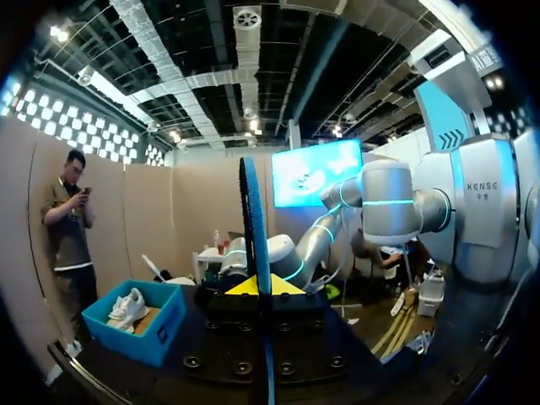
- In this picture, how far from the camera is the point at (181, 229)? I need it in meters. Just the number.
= 2.43
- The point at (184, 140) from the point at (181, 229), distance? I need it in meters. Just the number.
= 6.30
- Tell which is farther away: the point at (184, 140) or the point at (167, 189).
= point at (184, 140)
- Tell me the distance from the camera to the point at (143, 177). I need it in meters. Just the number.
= 2.05
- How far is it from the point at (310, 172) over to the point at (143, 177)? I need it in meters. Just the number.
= 2.22
